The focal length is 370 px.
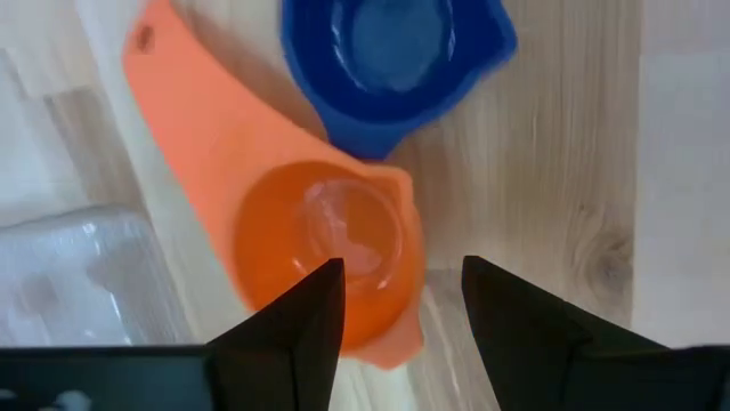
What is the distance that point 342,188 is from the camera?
11.9 centimetres

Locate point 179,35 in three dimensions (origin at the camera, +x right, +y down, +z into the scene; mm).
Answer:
(-59, -54, 115)

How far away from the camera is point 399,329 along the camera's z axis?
0.12 meters

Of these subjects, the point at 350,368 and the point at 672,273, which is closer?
the point at 672,273

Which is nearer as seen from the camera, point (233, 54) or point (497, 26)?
point (497, 26)

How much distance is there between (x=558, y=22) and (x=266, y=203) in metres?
0.10

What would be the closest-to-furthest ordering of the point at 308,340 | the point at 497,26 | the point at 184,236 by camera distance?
the point at 308,340
the point at 497,26
the point at 184,236

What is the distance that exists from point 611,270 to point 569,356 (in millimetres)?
75

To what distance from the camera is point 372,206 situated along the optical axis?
12.0 centimetres

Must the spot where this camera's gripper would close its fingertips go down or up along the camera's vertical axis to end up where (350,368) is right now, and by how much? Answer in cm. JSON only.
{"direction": "down", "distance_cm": 4.6}

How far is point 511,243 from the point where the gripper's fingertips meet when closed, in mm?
40

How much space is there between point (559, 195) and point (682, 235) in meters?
0.04

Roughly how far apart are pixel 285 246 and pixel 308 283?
42 millimetres

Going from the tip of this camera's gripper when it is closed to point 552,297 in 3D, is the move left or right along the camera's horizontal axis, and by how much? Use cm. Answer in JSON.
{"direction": "right", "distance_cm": 2.9}

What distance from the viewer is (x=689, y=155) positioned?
4.04 inches

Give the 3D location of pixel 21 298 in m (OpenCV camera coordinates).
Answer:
(-0.172, 0.044, 0.181)

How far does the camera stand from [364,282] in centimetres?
12.7

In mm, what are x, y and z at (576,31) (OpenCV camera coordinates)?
(57, -49, 100)

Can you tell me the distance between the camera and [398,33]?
108mm

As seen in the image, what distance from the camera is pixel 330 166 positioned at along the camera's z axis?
0.358 feet

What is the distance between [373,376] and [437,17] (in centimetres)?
13.1

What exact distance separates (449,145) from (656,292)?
80 millimetres

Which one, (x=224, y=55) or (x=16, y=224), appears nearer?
(x=224, y=55)

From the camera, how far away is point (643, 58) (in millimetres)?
98

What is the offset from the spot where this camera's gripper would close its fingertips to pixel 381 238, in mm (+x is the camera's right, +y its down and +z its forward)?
(-6, -10, 13)

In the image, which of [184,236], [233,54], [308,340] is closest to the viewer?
[308,340]

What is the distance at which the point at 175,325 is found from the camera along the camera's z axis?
165 mm
